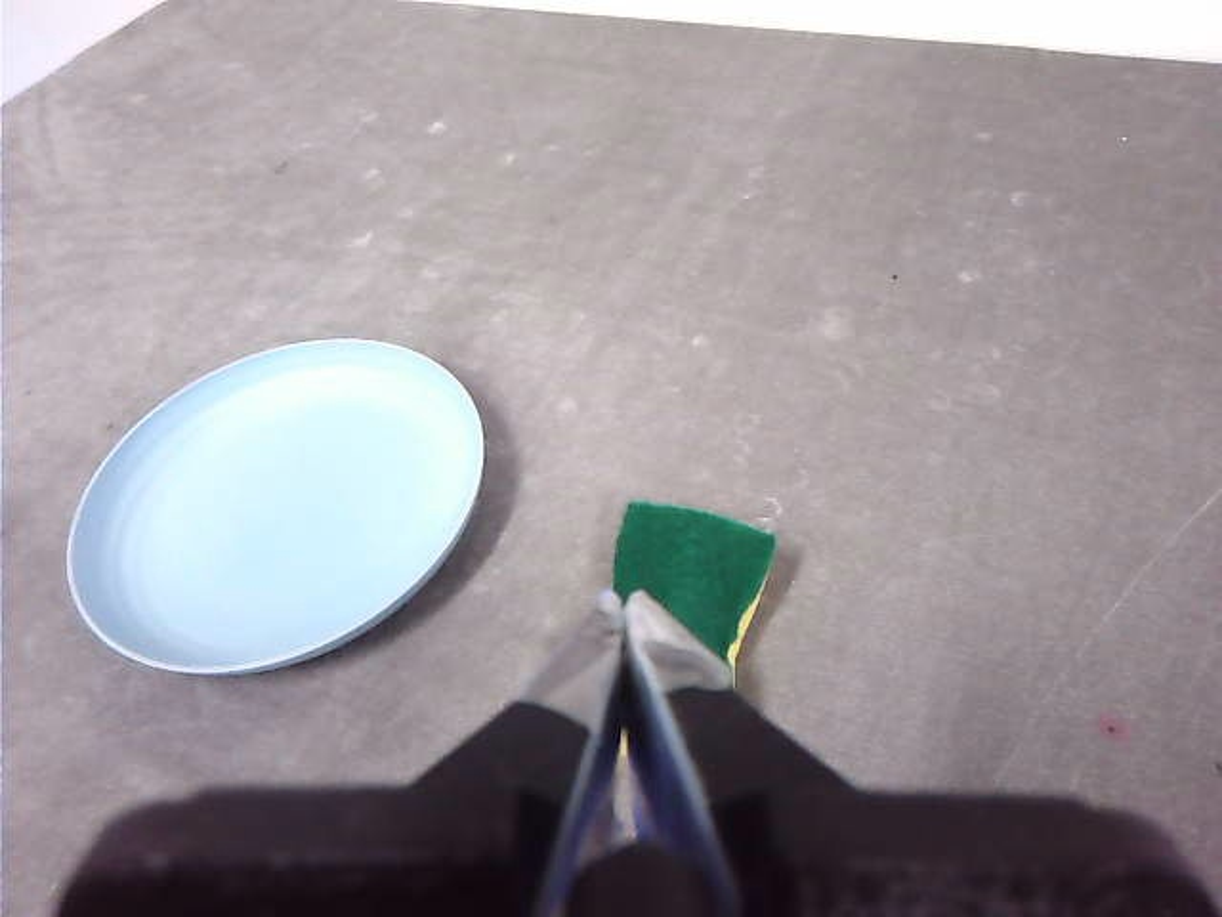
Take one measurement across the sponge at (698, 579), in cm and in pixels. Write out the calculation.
True span ≈ 6.2 cm
Opposite edges: (617, 549), (757, 602)
Span in the image = √((757 - 617)² + (602 - 549)²) = 150 px
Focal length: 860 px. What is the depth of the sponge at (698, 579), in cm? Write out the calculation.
Distance = focal length × true span / span in the image = 860 × 6.2 / 150 = 35.5 cm
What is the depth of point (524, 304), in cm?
52.3
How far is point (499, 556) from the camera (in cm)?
40.9
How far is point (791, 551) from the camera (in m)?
0.393
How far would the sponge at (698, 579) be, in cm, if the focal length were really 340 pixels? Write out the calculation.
Distance = focal length × true span / span in the image = 340 × 6.2 / 150 = 14.1 cm
